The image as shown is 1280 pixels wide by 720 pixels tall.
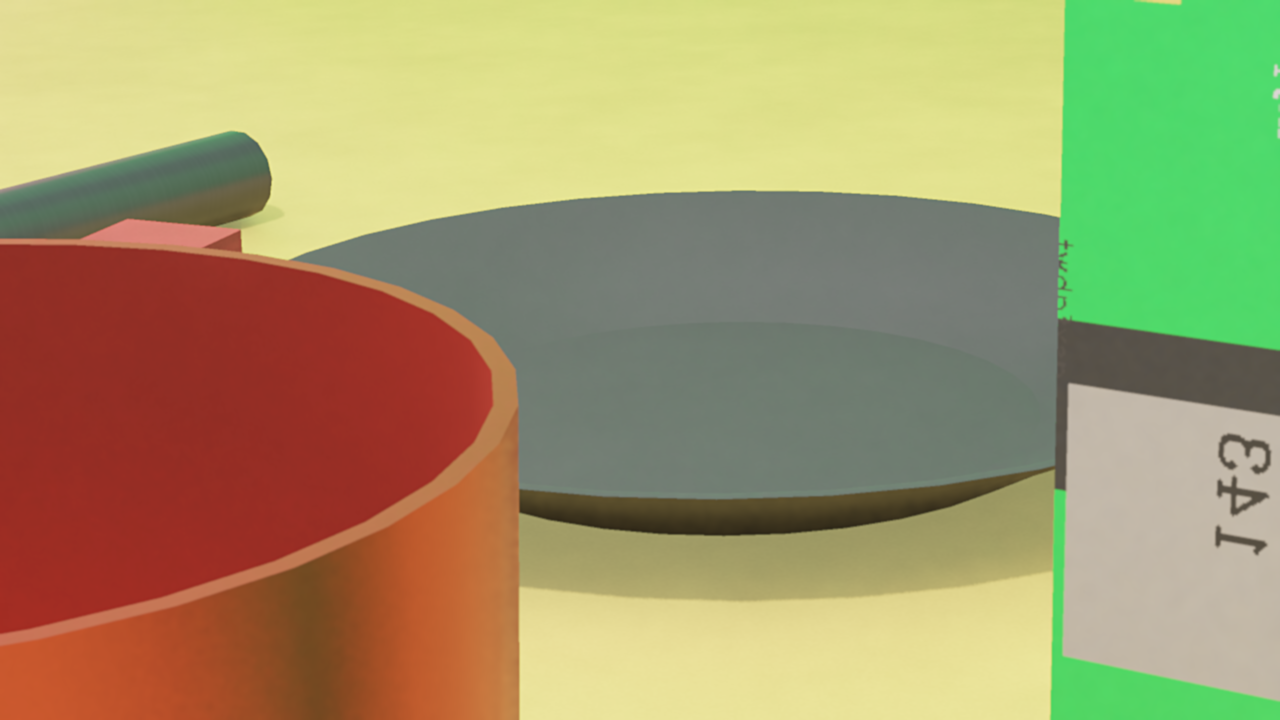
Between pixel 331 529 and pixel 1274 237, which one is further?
pixel 331 529

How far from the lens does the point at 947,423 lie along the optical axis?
0.642 meters

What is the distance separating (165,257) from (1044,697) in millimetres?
173

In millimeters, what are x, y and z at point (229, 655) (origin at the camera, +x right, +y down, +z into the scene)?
(-42, 30, 306)

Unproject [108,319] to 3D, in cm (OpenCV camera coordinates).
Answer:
(-7.9, -0.6, 44.2)

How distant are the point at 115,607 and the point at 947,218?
0.334m

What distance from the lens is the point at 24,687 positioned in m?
0.293

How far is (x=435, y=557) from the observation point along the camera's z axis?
331mm

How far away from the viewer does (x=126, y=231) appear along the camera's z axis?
70.6 cm

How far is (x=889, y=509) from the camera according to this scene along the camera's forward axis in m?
0.577

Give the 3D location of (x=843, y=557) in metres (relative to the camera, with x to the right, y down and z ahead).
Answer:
(0.039, 0.038, 0.577)

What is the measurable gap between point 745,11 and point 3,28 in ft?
0.935

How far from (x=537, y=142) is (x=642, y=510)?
38.7 cm

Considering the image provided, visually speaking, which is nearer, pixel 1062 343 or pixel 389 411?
pixel 1062 343

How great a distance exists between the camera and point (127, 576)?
453mm

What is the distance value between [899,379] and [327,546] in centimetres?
37.0

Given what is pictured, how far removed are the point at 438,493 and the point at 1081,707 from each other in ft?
0.243

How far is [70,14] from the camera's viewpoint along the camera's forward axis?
117.0 cm

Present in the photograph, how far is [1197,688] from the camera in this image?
311 mm

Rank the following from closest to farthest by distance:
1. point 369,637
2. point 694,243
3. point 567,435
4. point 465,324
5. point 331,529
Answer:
point 369,637 < point 465,324 < point 331,529 < point 567,435 < point 694,243

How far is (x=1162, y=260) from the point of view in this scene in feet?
0.985

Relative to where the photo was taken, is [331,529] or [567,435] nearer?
[331,529]

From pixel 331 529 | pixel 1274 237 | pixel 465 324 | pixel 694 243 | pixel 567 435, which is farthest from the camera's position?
pixel 694 243
